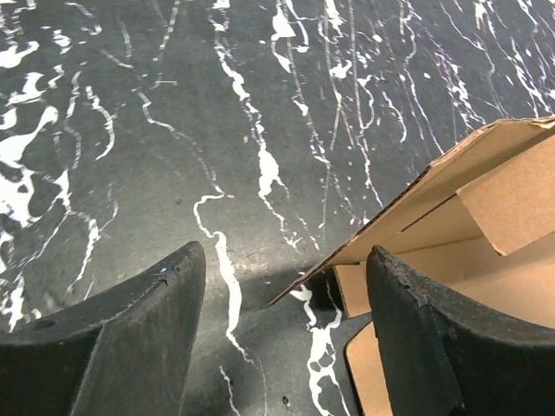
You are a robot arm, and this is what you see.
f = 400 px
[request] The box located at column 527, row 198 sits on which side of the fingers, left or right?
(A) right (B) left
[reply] (A) right
